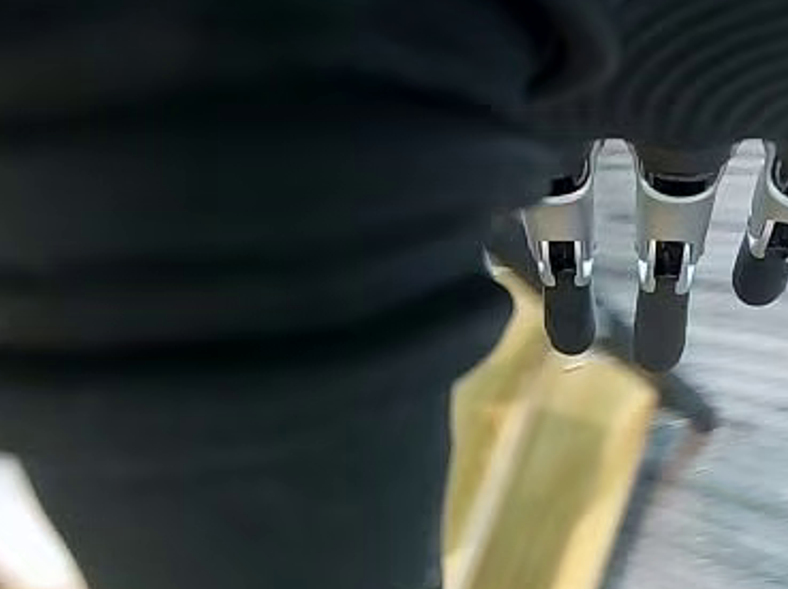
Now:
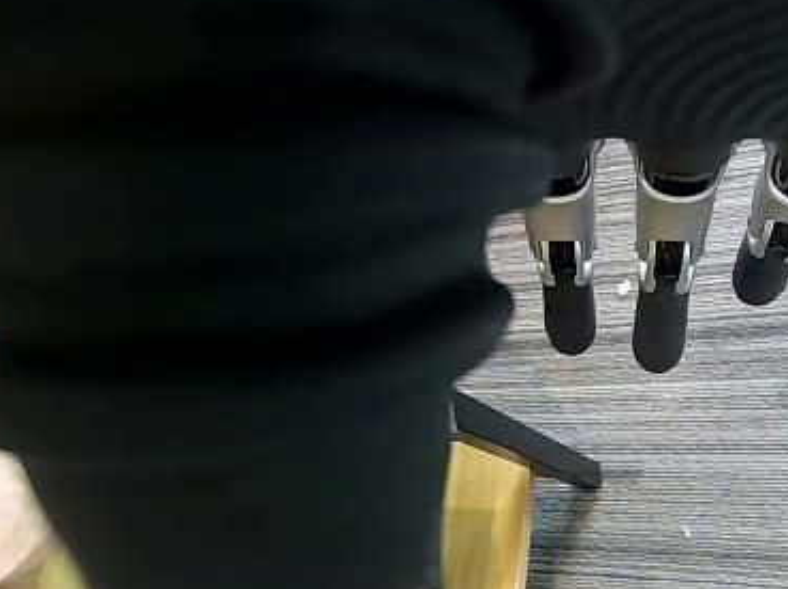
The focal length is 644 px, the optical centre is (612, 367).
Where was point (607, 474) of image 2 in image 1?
[723, 421]
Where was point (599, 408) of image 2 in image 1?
[732, 356]
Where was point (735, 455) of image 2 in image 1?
out of view
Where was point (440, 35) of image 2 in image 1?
on the gripper
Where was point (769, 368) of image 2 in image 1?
out of view
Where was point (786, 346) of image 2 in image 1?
out of view
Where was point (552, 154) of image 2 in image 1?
on the gripper
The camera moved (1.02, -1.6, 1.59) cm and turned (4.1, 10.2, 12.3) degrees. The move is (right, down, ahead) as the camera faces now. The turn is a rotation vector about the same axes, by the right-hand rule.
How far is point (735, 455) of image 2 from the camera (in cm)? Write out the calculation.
Match in image 1: out of view, so can't triangulate
Depth ~ 56.8 cm
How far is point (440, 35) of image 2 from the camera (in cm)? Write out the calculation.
Match in image 1: it moves with the camera, so can't triangulate
Depth ~ 4.3 cm
